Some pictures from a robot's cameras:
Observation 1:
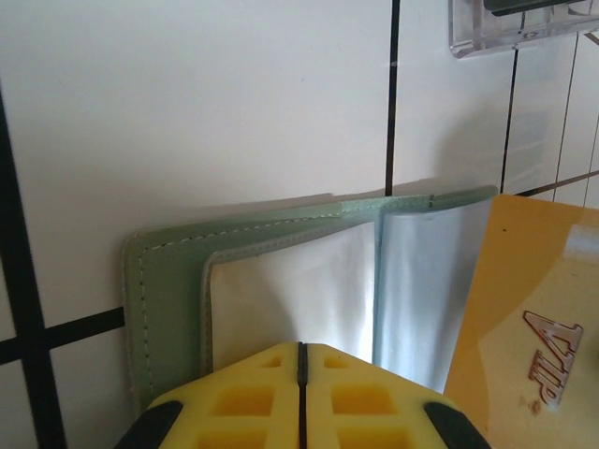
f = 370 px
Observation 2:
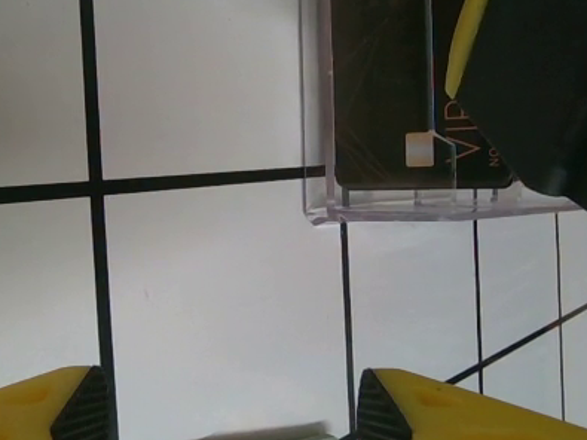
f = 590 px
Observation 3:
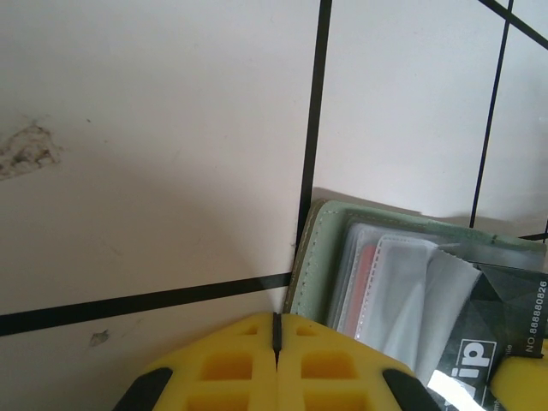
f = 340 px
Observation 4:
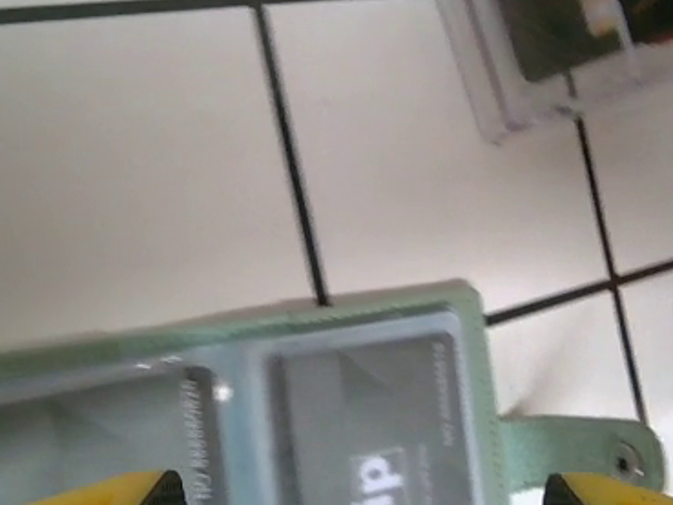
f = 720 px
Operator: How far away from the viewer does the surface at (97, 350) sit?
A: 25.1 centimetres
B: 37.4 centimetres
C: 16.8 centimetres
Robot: C
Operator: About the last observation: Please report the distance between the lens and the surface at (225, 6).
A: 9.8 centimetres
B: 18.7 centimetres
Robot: B
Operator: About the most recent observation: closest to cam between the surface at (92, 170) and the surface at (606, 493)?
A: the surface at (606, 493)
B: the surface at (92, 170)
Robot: A
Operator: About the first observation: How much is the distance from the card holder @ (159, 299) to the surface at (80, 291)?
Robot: 1.4 centimetres
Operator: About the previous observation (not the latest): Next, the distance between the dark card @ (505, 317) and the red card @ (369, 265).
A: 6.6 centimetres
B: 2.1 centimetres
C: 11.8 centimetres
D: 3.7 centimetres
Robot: A
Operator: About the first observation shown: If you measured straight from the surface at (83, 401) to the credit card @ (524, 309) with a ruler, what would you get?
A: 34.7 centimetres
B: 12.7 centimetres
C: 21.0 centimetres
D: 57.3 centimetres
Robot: B
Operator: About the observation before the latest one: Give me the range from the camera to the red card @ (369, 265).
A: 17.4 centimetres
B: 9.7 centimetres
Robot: B
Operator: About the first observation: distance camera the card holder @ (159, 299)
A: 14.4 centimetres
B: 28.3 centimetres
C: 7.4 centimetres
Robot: C
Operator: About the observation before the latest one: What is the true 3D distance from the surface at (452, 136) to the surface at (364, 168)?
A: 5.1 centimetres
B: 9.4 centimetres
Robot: A
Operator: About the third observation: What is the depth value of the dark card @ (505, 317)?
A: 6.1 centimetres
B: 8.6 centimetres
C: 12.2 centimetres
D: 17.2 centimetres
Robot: C
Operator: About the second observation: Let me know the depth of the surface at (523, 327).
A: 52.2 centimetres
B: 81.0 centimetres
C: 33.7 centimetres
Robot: C
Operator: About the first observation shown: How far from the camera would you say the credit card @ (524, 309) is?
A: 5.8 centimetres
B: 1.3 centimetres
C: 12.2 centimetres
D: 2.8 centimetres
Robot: C
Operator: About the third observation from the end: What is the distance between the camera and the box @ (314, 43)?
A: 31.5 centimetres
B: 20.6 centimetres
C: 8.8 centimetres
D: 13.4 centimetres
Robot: B
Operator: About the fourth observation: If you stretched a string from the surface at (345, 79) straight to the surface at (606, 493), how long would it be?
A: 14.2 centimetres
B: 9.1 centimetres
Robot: A
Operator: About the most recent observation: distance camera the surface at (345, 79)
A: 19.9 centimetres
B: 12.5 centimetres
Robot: A
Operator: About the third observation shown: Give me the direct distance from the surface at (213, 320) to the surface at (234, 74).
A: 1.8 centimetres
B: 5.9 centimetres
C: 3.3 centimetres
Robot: B
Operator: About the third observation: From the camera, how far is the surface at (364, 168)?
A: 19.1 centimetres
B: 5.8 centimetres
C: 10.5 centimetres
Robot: C
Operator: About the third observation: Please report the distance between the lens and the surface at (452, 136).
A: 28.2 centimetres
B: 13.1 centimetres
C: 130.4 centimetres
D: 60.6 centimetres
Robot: B
